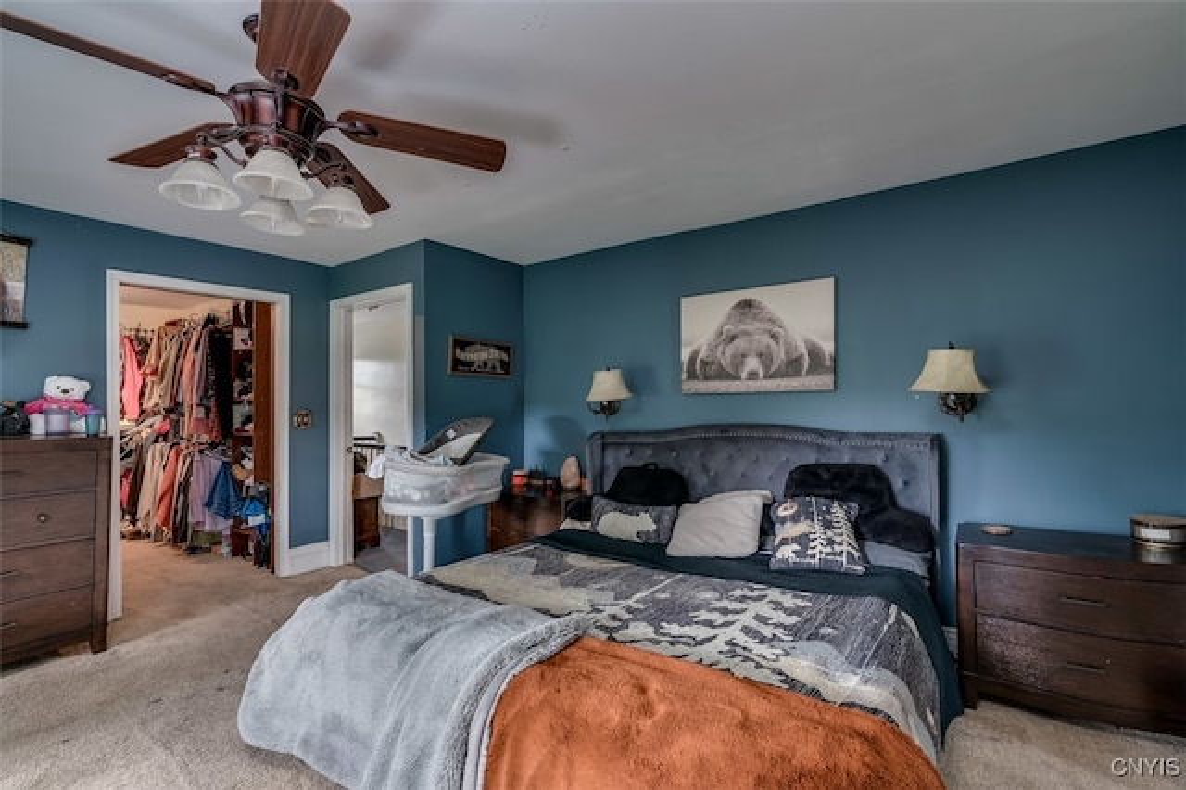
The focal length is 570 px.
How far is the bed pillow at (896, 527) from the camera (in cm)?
271.1
